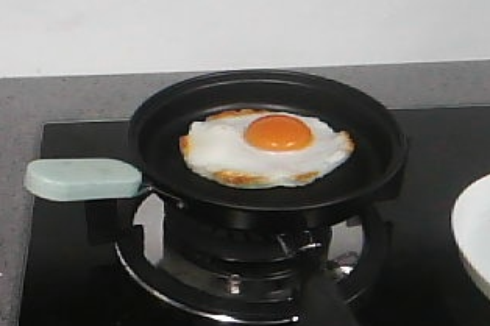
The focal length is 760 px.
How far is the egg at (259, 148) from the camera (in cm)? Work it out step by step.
Actual span ≈ 10.5 cm
Edges: (181, 148), (353, 148)
Span in the image = 353 - 181 = 172 px
Depth = focal length * actual span / span in the image = 760 * 10.5 / 172 = 46.4 cm
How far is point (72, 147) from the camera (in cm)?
62.9
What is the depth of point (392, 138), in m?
0.458
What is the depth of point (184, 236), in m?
0.480
